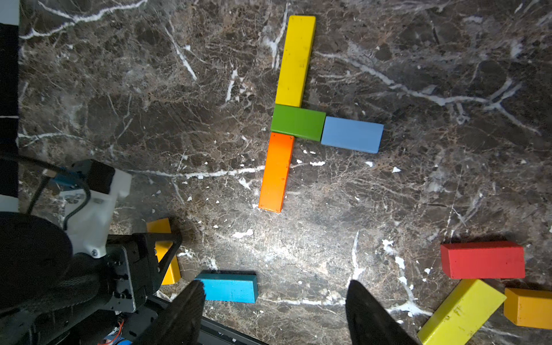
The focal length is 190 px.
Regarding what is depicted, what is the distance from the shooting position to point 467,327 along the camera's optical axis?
20.1 centimetres

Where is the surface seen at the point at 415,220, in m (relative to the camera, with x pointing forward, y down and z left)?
(0.215, 0.046, -0.158)

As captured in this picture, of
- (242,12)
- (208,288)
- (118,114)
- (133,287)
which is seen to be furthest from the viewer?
(118,114)

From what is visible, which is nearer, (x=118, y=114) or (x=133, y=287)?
(x=133, y=287)

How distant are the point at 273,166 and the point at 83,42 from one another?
363 mm

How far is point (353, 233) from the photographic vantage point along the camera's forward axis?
231 millimetres

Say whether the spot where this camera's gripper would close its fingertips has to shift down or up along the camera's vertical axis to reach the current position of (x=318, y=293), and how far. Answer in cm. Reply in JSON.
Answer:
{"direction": "down", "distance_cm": 9.0}

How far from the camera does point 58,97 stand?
0.33 m

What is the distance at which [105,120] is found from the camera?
12.15 inches

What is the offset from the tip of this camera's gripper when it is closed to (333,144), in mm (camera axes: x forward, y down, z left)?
(119, -83, -66)

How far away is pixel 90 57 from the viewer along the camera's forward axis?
30.6 cm

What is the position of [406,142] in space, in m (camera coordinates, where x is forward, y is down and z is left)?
(0.210, -0.034, -0.145)

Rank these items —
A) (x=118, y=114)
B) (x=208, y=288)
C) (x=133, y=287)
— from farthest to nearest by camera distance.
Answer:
1. (x=118, y=114)
2. (x=208, y=288)
3. (x=133, y=287)

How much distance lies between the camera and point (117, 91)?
299 millimetres

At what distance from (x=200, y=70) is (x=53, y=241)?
0.23 meters

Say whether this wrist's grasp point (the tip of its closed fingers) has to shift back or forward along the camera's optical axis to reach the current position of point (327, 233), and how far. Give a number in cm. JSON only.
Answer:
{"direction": "forward", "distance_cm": 14.4}

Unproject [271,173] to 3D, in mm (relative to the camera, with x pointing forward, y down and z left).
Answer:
(235, -3, 2)

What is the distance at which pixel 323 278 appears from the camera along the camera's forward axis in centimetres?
24.5

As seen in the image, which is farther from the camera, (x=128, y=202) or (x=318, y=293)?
(x=128, y=202)

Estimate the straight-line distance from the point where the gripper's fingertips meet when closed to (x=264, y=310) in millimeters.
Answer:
213

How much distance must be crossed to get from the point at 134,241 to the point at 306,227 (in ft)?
0.65

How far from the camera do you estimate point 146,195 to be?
0.988 feet

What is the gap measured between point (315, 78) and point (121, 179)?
0.814 ft

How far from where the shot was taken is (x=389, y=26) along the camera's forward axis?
20.6 cm

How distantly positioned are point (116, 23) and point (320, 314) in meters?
0.48

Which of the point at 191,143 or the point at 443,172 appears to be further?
the point at 191,143

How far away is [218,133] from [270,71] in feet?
0.33
